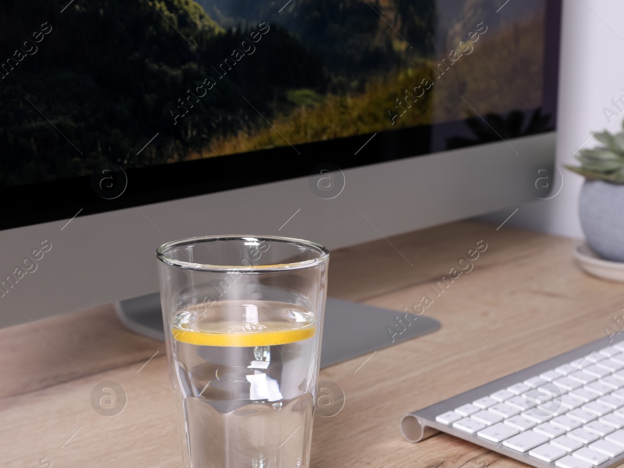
Which one is closer to the lens, the keyboard at (594, 403) or the monitor stand at (337, 326), in this image? The keyboard
How long is the monitor stand at (337, 326) please? 0.231 m
What's the camera depth reading for the glass of water at (243, 374)? 0.635 m
The monitor stand at (337, 326) and the glass of water at (243, 374): distance? 0.276 m
How far do you reckon the keyboard at (594, 403) is from the lemon slice at (246, 335)? 0.240 m
Need the lemon slice at (246, 335)'s length. 0.071 m
